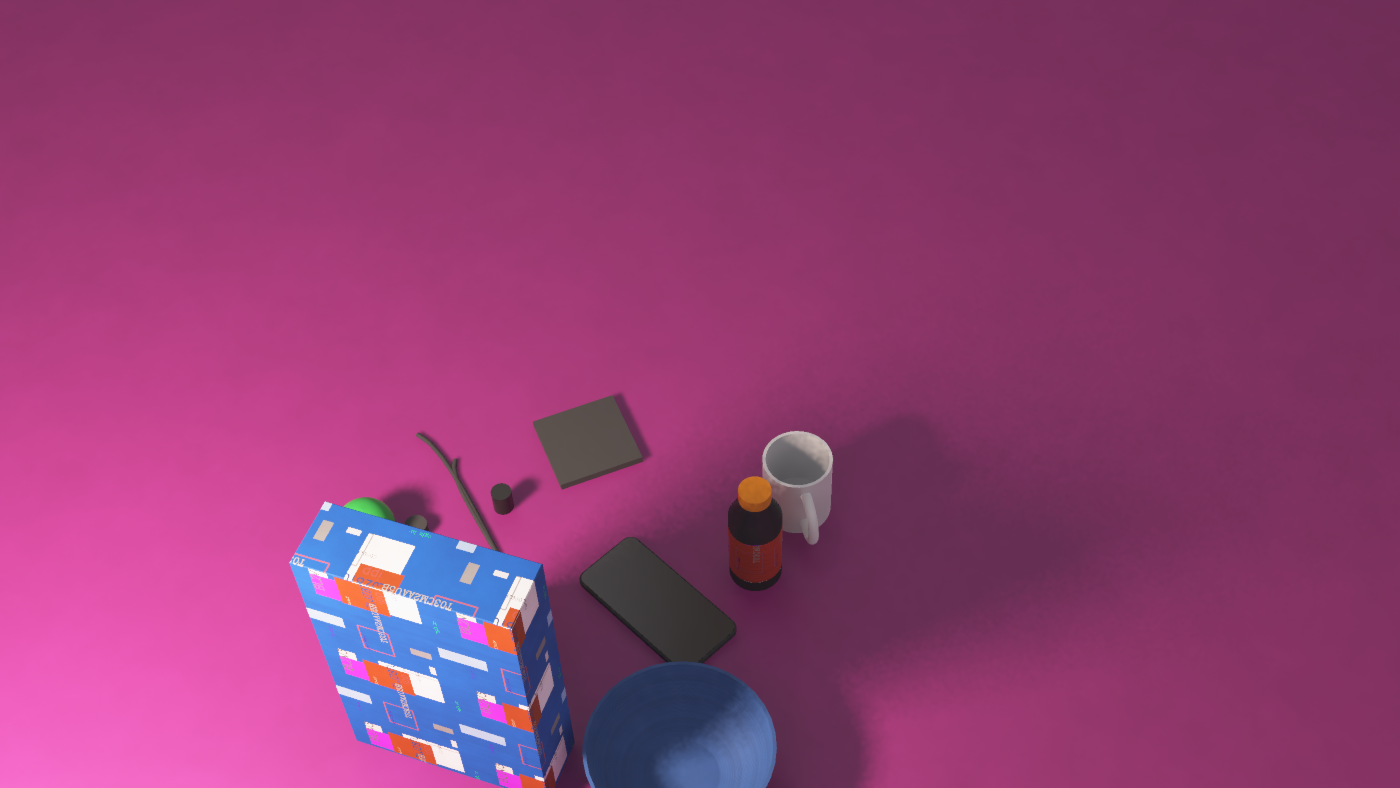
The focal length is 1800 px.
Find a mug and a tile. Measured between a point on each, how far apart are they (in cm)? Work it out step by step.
Mug: at (800, 468), depth ≈ 175.7 cm
Tile: at (587, 442), depth ≈ 179.9 cm
Gap in the image plane ≈ 21.2 cm
Depth gap = 179.9 - 175.7 = 4.2 cm
Straight-line distance = √(gap in the image plane² + depth gap²) = √(21.2² + 4.2²) = 21.6 cm
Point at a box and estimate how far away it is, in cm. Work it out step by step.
Position in the image: (438, 647)
Opposite edges: (309, 614), (564, 687)
Apparent size = √((564 - 309)² + (687 - 614)²) = 265 px
Real size ≈ 21.8 cm
Distance from the camera = focal length × real size / apparent size = 1800 × 21.8 / 265 = 148.1 cm
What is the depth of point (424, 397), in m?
1.85
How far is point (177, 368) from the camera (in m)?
1.89
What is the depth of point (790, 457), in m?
1.74
